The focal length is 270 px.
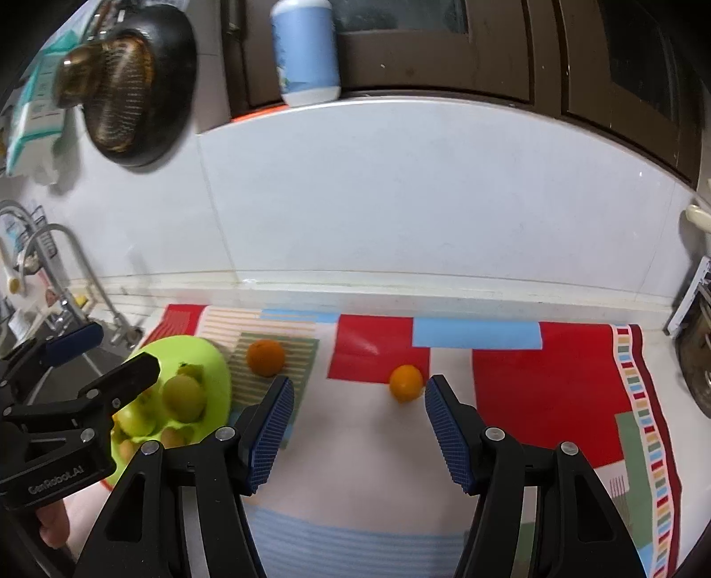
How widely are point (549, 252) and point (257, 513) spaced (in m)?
0.39

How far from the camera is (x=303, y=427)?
0.23 metres

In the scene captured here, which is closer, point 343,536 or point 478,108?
point 343,536

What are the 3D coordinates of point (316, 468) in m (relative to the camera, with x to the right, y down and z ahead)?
(-0.037, 0.139, 0.202)

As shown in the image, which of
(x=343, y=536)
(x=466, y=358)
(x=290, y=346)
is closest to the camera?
(x=343, y=536)

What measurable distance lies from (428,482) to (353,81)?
15.64 inches

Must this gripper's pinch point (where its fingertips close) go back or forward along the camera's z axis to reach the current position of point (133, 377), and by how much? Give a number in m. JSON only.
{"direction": "back", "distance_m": 0.032}

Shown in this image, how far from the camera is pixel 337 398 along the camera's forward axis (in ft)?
0.84

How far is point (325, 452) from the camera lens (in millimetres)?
214

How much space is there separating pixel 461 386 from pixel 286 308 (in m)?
0.23

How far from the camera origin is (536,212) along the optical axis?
0.745 feet

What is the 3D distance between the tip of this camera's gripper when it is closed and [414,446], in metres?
0.13

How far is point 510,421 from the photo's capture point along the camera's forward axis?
0.21 meters

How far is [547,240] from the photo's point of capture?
244 mm

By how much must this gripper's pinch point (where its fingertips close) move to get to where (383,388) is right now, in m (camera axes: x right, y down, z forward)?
(0.022, 0.045, 0.133)

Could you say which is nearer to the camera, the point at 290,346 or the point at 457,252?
the point at 457,252

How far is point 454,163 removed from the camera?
0.22 meters

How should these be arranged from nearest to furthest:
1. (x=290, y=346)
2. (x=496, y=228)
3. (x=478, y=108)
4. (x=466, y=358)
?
(x=478, y=108), (x=496, y=228), (x=466, y=358), (x=290, y=346)

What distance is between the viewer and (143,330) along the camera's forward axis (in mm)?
357

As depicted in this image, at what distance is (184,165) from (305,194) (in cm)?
16.2

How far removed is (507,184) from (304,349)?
0.907 ft

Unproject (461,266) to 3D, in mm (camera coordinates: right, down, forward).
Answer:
(112, -44, 287)

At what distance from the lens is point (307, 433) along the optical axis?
8.99 inches

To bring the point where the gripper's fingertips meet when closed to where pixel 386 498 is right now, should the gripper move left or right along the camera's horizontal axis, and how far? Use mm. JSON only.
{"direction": "right", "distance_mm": 21}

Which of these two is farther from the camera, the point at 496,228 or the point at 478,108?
the point at 496,228

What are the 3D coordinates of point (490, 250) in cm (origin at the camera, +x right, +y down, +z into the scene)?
(14.1, -5.9, 26.7)

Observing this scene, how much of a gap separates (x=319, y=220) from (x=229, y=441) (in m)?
0.25
